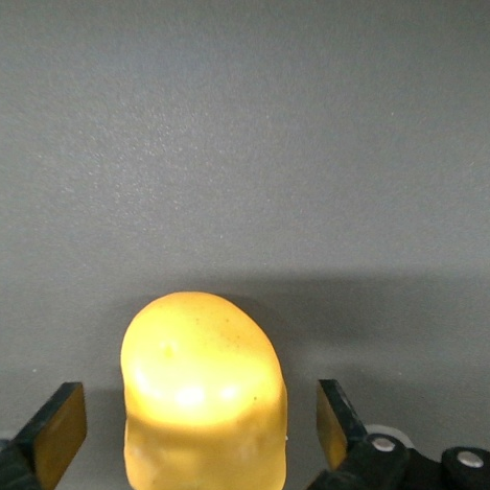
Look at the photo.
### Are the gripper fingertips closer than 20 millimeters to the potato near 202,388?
No

